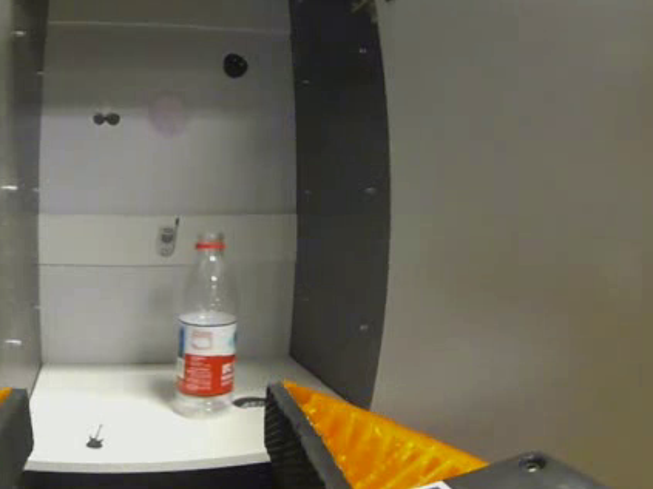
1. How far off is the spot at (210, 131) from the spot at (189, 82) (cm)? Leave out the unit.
8.4
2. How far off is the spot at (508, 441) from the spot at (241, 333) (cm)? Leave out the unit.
45.9
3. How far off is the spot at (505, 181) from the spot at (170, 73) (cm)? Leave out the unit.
48.3
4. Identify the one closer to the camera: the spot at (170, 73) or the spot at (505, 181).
spot at (505, 181)
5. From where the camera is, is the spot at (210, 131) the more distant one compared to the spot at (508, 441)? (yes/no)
Yes
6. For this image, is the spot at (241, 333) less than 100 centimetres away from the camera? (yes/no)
Yes
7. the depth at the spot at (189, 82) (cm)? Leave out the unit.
61.7
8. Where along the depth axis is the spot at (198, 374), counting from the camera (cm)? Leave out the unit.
50.0
